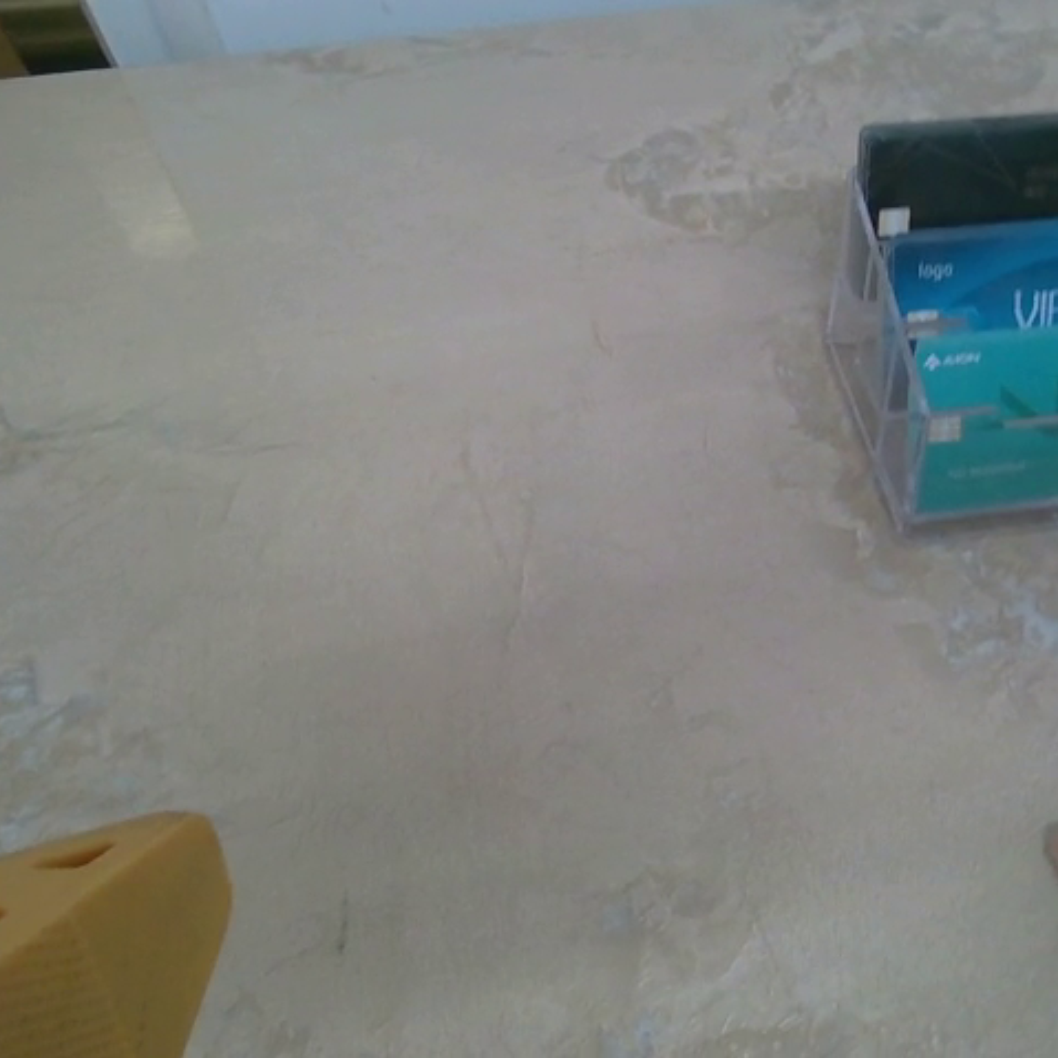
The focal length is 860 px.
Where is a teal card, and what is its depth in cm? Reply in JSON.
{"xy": [992, 451], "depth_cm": 27.9}
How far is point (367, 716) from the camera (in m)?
0.258
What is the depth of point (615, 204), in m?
0.388
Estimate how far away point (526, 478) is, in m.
0.305
